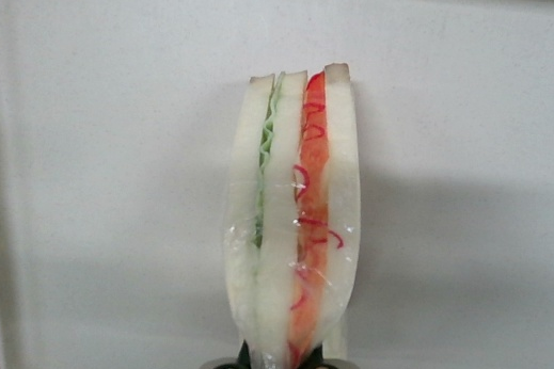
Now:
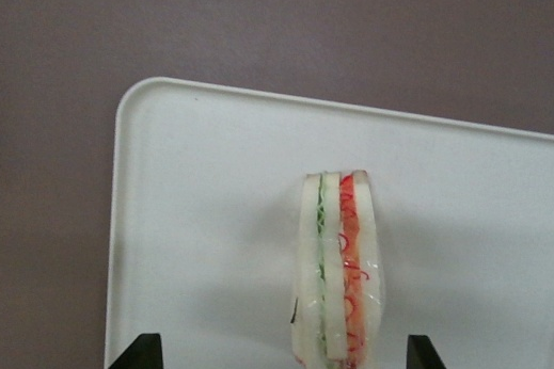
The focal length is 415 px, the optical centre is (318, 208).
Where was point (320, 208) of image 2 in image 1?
[268, 126]
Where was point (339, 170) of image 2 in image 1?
[304, 68]
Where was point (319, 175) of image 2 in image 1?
[272, 77]
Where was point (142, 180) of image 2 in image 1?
[19, 105]
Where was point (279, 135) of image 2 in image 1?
[209, 24]
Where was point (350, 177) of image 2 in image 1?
[321, 76]
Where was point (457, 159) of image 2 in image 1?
[481, 44]
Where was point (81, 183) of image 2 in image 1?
out of view
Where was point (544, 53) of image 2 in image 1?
out of view
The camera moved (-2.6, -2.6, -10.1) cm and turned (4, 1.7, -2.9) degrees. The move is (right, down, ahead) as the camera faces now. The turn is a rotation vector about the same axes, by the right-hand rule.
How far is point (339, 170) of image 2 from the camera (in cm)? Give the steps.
In image 1: (304, 68)
Lens distortion: small
Corrected for the turn = (304, 68) rotated by (-4, -1.7, 2.9) degrees = (298, 99)
Disparity in y = 99 - 170 = -71 px
Pixels from centre = 99 - 208 = -109 px
Depth = (focal length * move down - pixels from centre * move ahead) / disparity = (415 * (-2.6) - (-109) * (-10.1)) / (-71) = (-1079 - 1100.9) / (-71) = -2179.9 / (-71) = 30.7 cm
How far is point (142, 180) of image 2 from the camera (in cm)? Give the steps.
In image 1: (19, 105)
Lens distortion: small
Corrected for the turn = (19, 105) rotated by (-4, -1.7, 2.9) degrees = (10, 118)
Disparity in x = 10 - 142 = -132 px
Pixels from centre = 10 - 318 = -308 px
Depth = (focal length * move right - pixels from centre * move ahead) / disparity = (415 * (-2.6) - (-308) * (-10.1)) / (-132) = (-1079 - 3110.8) / (-132) = -4189.8 / (-132) = 31.7 cm
